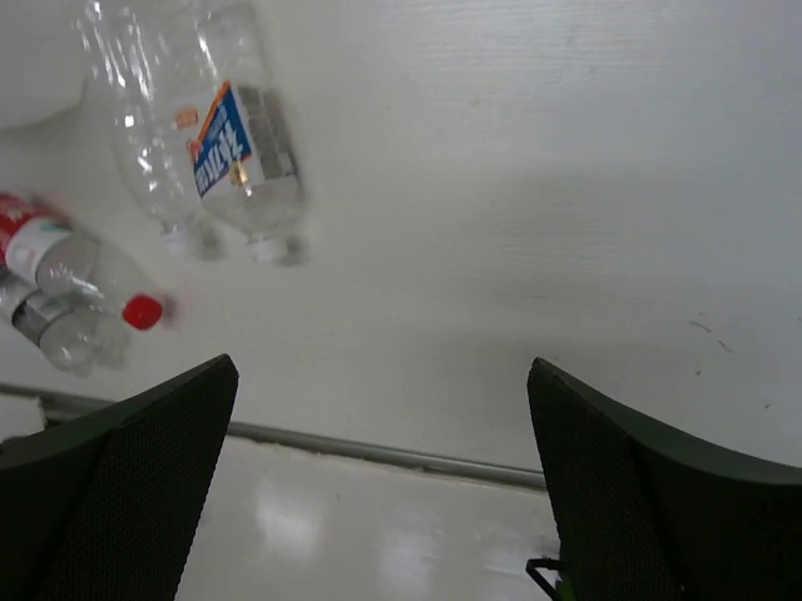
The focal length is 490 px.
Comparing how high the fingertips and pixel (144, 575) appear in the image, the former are higher.
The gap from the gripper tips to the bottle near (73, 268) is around 0.425 metres.
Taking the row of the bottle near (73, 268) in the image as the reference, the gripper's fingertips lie below it.
